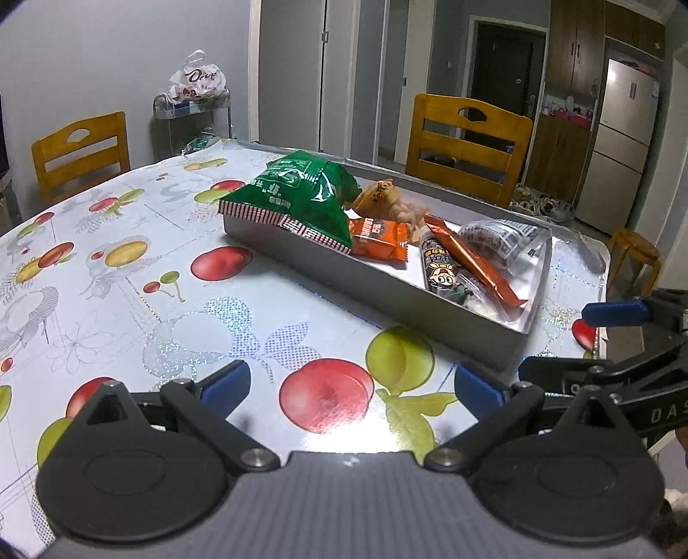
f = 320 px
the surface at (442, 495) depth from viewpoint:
5 cm.
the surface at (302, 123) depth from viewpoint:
241 cm.
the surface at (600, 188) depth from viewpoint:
223 cm.
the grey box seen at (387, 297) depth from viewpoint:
22 cm.
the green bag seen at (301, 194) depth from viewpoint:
25 cm.
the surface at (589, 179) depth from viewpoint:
229 cm.
